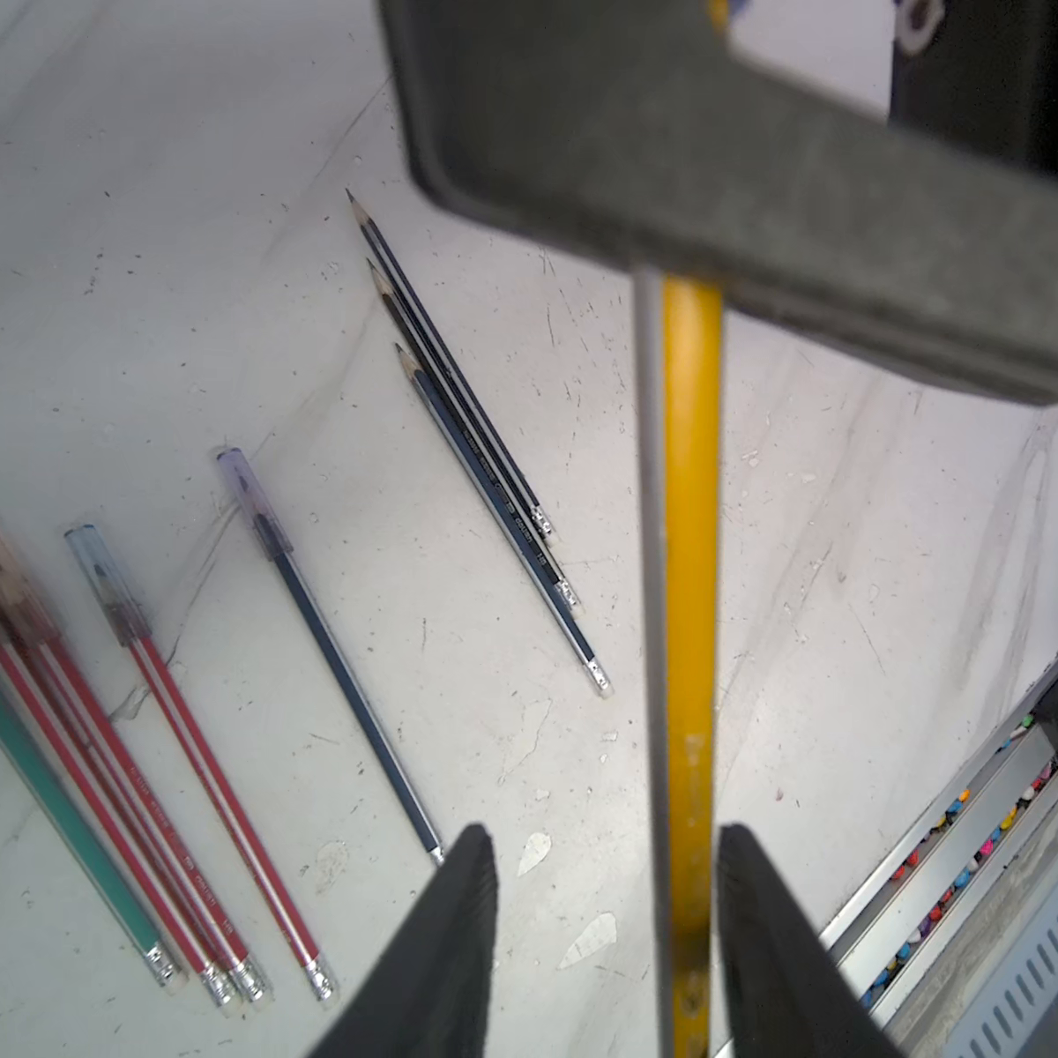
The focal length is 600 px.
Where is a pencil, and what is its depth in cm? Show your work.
Position in the image: (84, 538)
Endpoints: (77, 526), (326, 1000)
Size in pixels = √((326 − 77)² + (1000 − 526)²) = 535 px
True size ≈ 20.1 cm
Depth = focal length × true size / size in pixels = 600 × 20.1 / 535 = 22.5 cm
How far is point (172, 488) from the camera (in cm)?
24.7
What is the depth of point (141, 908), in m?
0.224
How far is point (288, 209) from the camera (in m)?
0.278
